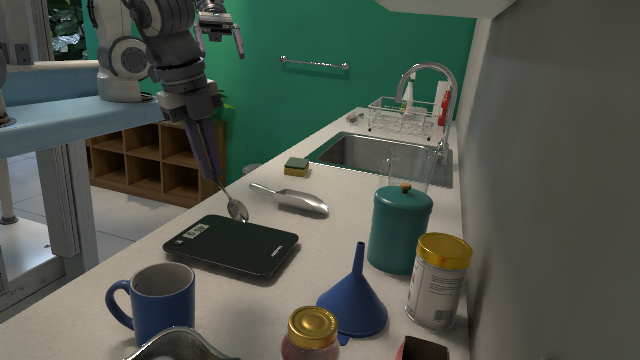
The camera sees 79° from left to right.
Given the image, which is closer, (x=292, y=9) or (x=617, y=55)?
(x=617, y=55)

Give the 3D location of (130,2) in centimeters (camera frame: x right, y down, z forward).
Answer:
(-23.9, -22.3, 49.4)

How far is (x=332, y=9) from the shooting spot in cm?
257.8

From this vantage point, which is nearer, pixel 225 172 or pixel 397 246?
pixel 397 246

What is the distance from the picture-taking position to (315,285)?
68.5cm

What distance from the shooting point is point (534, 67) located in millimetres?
520

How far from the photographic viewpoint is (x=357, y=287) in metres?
0.589

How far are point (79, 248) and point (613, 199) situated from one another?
50.01 inches

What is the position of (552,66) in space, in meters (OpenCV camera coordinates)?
(0.255, -0.125, 0.431)

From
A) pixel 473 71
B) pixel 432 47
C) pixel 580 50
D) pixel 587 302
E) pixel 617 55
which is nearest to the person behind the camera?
pixel 587 302

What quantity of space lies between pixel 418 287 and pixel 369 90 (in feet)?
7.249

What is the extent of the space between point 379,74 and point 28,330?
94.61 inches

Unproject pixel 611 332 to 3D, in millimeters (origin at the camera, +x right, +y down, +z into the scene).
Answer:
(154, 81, 208)

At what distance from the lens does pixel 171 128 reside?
2.952 meters

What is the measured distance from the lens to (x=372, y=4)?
8.184 feet

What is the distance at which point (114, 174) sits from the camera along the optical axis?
3294mm

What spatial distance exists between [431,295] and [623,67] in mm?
414

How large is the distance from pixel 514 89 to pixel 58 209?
1127 mm

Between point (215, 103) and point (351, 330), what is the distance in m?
0.391

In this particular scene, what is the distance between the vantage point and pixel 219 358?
0.816ft

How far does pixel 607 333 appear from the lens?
21.2 cm

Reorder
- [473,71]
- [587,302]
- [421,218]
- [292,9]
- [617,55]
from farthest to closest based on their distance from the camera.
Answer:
[292,9] → [473,71] → [421,218] → [617,55] → [587,302]

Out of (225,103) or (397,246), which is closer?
(397,246)
